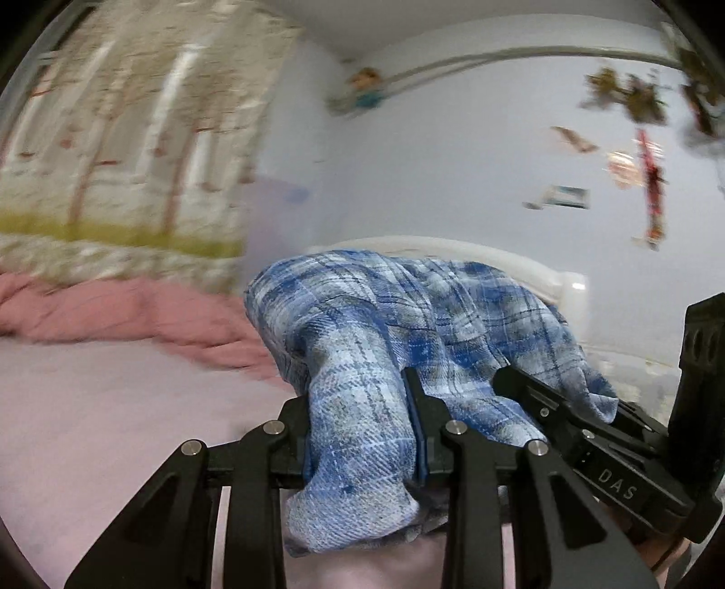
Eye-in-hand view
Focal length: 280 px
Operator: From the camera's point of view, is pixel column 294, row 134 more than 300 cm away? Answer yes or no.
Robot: no
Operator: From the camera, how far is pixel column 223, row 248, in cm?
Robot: approx. 125 cm
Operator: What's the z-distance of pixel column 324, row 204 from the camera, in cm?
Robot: approx. 169 cm
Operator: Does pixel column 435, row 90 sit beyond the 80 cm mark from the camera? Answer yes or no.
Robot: yes
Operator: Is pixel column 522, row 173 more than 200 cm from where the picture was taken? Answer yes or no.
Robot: no
